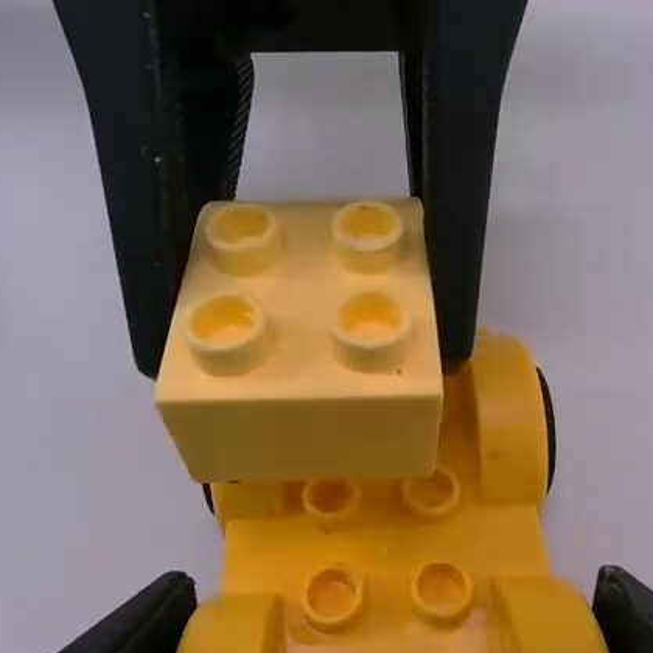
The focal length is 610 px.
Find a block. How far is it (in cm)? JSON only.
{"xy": [302, 372], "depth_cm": 7.3}
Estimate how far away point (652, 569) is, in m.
0.115
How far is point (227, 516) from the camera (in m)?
0.101
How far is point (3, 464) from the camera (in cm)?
13.2
